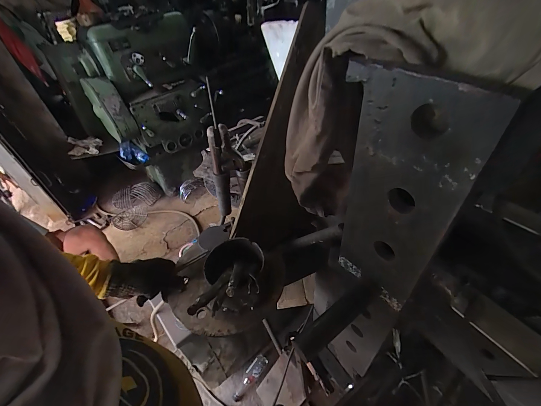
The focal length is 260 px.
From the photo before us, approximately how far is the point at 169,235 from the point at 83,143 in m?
0.968

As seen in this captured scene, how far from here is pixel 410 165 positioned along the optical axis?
258 mm

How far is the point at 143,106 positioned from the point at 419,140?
1746mm

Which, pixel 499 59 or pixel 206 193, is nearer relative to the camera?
pixel 499 59

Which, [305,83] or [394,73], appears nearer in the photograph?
[394,73]

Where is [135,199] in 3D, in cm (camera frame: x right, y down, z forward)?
(-107.9, -2.8, 204.6)

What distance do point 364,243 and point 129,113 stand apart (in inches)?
66.56

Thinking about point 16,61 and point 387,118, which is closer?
point 387,118

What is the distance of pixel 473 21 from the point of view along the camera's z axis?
19.8cm

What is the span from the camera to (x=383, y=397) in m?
0.711

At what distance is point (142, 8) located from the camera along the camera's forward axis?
152.3 cm

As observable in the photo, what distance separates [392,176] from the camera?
0.928 feet

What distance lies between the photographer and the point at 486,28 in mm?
194

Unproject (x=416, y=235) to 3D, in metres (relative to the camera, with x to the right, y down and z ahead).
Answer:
(0.167, 0.038, 0.293)

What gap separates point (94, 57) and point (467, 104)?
6.111ft

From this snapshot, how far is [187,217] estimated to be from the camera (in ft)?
6.191

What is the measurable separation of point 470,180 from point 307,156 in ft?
0.582

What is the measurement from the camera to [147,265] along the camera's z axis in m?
0.516

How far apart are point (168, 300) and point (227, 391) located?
0.832 metres

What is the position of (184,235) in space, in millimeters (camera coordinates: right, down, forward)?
(-617, 236, 1833)

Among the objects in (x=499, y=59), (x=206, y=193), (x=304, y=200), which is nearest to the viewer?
(x=499, y=59)

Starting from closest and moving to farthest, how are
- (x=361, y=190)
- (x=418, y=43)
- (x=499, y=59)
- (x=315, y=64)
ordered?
(x=499, y=59)
(x=418, y=43)
(x=315, y=64)
(x=361, y=190)

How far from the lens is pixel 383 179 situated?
295 millimetres
